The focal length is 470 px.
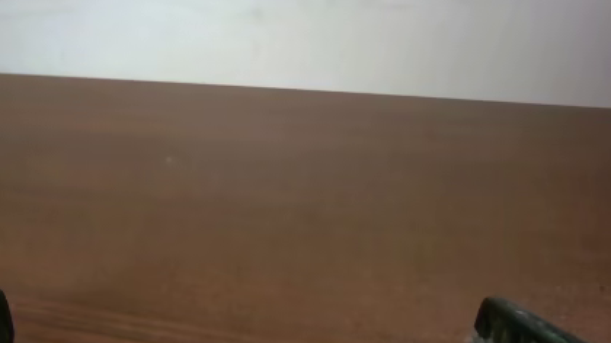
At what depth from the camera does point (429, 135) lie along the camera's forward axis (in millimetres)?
537

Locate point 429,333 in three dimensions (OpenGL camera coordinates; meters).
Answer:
(0.076, -0.101, -0.311)

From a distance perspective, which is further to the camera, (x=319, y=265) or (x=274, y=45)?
(x=274, y=45)

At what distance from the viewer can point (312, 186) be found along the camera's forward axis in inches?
17.22

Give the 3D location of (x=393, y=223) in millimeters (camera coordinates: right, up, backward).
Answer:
(71, -42, -403)

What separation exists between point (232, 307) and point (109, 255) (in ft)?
0.35

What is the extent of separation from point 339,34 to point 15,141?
0.39 meters

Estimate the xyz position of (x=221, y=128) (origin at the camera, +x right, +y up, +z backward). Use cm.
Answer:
(-9.4, 4.8, -51.9)

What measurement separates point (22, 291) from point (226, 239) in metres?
0.15

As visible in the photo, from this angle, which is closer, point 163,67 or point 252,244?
point 252,244

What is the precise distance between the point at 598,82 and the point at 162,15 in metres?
0.54

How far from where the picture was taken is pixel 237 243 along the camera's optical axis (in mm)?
365

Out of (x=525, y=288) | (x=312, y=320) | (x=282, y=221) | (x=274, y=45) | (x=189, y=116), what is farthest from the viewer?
(x=274, y=45)

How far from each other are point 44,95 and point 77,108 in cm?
6.5

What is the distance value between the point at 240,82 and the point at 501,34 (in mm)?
321

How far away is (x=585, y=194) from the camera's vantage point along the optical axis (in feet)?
1.51

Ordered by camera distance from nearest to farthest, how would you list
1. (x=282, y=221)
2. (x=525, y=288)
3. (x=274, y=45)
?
(x=525, y=288), (x=282, y=221), (x=274, y=45)

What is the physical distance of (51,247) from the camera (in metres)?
0.34

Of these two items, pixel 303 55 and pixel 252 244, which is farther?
pixel 303 55

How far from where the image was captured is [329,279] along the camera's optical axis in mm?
341

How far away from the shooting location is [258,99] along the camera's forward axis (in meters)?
0.59

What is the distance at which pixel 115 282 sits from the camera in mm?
319

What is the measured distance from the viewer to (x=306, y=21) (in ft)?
1.89
